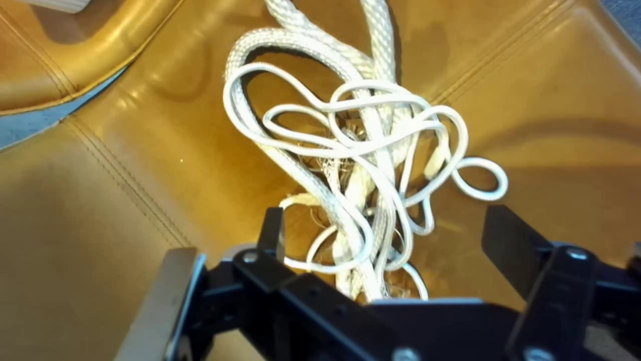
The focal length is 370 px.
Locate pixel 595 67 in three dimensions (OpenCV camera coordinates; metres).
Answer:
(0.212, -0.088, 0.284)

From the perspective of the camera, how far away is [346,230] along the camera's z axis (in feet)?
1.086

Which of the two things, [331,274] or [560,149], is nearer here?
[560,149]

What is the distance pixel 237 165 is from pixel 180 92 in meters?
0.086

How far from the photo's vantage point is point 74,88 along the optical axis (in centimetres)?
33.3

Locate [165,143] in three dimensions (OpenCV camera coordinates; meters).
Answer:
(-0.149, -0.037, 0.353)

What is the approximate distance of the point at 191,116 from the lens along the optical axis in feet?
1.142

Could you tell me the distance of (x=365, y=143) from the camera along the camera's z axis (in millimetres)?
316

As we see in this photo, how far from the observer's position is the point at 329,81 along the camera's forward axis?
324mm

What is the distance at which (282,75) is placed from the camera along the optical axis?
325 mm

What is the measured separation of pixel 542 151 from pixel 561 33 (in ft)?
0.300

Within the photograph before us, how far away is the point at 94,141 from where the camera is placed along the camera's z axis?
338 mm

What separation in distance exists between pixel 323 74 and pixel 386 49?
0.190 feet

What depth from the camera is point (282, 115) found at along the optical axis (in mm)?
338

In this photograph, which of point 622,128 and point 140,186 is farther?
point 140,186

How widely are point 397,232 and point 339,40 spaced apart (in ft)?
0.576

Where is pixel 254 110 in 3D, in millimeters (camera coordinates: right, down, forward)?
(-61, -66, 341)

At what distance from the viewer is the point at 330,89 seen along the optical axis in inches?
12.80

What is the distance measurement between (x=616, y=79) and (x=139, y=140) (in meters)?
0.407

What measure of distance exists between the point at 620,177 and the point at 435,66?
170 mm
